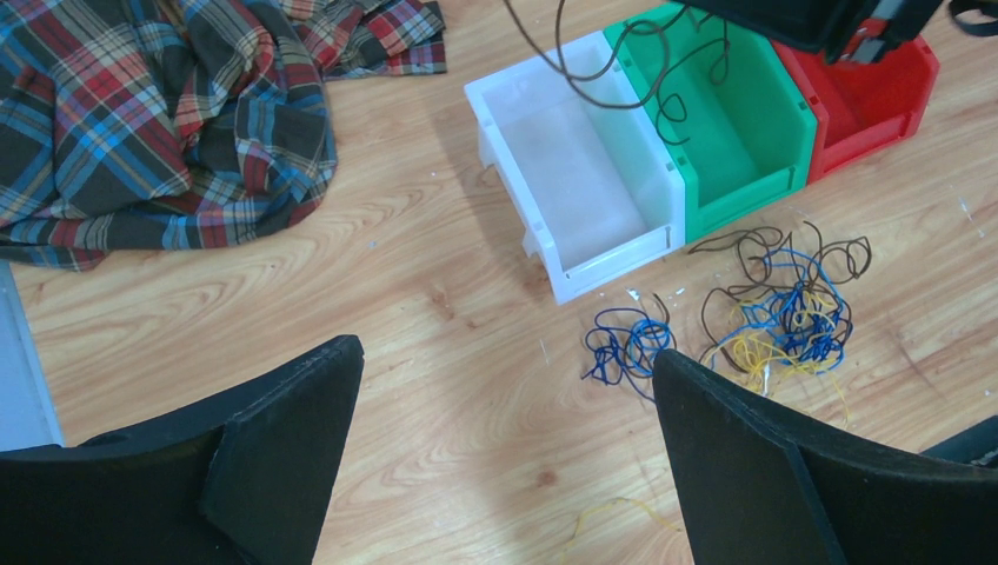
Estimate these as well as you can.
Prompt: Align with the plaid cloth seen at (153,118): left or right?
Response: Left.

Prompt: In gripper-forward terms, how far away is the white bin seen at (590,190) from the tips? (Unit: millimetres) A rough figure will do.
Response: 282 mm.

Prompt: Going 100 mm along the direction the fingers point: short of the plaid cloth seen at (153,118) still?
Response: Yes.

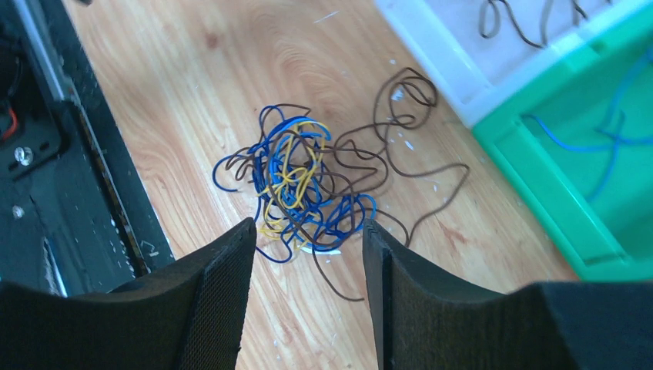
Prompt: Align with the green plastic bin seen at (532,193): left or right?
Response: Right.

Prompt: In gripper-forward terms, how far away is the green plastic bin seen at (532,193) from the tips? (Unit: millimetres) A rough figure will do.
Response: 47 mm.

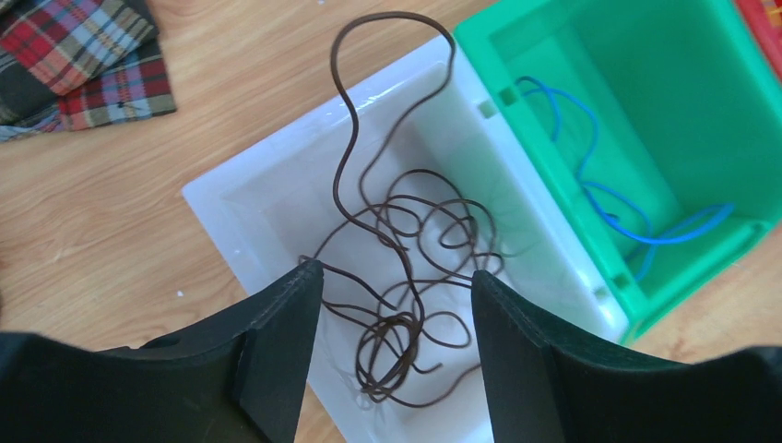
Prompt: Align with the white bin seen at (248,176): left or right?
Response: Left.

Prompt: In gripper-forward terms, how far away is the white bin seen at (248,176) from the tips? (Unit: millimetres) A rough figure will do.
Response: 24 mm.

